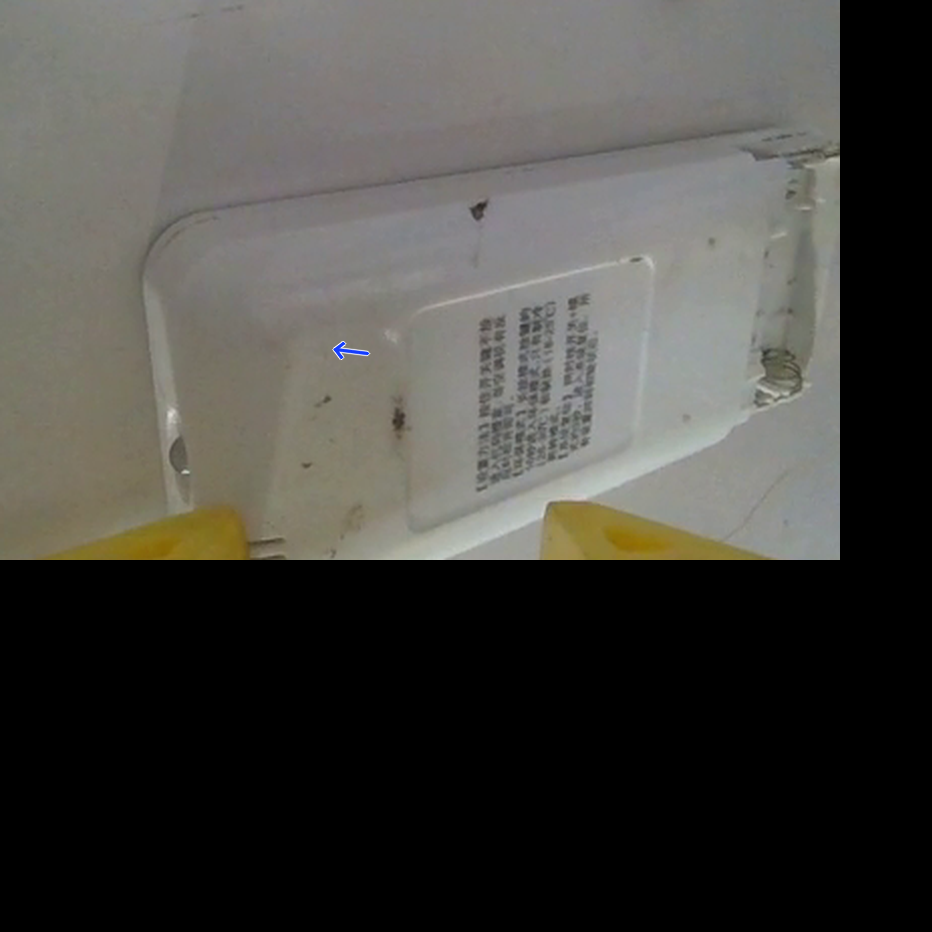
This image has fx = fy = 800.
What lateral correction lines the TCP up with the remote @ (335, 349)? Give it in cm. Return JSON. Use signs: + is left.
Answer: {"left_cm": 0.6}
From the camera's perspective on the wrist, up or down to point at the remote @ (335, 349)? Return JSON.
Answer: {"result": "up"}
